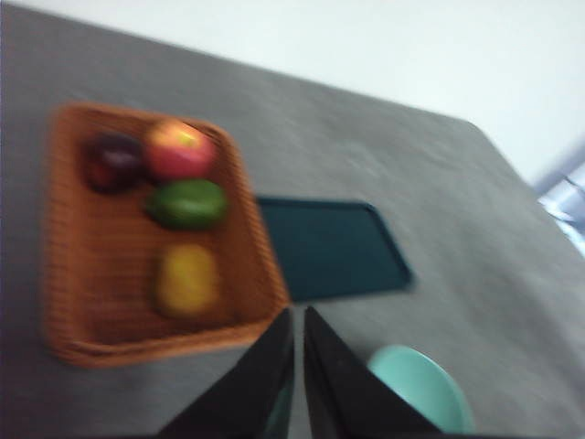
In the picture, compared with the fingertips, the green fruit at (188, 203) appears higher.
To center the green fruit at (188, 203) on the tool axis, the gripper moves 11.5 cm left and 6.3 cm down.
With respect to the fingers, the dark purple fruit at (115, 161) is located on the left.
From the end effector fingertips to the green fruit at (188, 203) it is 32.9 cm.
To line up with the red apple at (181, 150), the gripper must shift left.
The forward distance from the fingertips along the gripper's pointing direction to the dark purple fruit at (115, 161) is 30.2 cm.
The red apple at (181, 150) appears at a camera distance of 44.5 cm.
